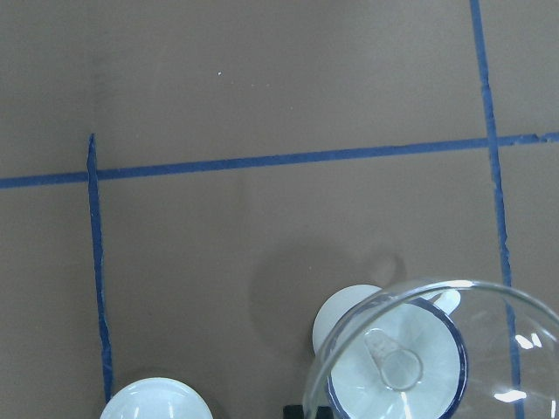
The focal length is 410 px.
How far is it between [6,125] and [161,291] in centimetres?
21.6

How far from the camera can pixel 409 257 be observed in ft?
1.314

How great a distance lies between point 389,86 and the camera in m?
0.406

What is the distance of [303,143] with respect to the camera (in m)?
0.399

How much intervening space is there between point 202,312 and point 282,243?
102 millimetres

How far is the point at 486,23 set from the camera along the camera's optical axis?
414 mm

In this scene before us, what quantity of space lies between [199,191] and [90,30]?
0.189 metres

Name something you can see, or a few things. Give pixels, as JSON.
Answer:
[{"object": "funnel", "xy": [438, 348]}]

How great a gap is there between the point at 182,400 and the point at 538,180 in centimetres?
40.9

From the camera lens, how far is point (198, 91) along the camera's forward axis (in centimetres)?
39.5

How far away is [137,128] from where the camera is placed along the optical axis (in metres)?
0.391

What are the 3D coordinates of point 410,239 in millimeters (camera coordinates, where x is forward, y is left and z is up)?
(401, -129, -27)

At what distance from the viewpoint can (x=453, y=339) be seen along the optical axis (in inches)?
12.01

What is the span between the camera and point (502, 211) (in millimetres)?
408

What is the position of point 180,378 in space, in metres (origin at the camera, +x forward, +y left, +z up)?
(0.385, 0.094, -0.158)
